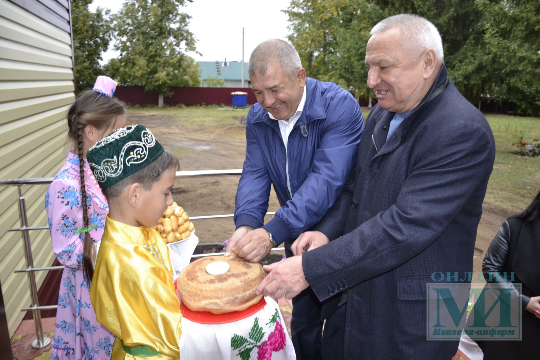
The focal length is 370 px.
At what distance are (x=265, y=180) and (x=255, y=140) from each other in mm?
292

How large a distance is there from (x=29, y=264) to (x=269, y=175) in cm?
212

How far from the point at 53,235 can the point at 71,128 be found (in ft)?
2.16

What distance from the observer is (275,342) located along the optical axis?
1.57m

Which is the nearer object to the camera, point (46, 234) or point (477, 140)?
point (477, 140)

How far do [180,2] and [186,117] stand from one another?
10915 millimetres

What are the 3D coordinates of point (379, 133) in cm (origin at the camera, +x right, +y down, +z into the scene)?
(59, -25, 199)

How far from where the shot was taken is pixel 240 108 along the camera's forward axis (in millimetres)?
29625

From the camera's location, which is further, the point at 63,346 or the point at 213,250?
the point at 213,250

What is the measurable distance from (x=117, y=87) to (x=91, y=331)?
102 feet

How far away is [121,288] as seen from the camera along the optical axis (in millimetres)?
1515

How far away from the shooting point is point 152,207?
5.45 feet

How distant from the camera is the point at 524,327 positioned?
7.61 ft

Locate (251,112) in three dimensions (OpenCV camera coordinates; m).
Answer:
(-0.13, -0.48, 2.63)

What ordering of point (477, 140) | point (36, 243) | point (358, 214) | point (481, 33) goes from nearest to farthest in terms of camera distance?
point (477, 140) < point (358, 214) < point (36, 243) < point (481, 33)

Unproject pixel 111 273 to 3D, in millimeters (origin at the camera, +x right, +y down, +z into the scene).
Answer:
(-650, 383, 1522)

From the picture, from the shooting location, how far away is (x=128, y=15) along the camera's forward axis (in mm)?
29016

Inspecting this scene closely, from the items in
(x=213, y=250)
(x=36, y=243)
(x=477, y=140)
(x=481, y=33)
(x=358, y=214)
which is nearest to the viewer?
(x=477, y=140)

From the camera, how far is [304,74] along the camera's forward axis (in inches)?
95.9

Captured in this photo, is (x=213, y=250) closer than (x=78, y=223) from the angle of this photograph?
No

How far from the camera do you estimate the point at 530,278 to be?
232 centimetres

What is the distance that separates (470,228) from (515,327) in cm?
116

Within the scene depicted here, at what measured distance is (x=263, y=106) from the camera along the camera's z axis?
91.7 inches
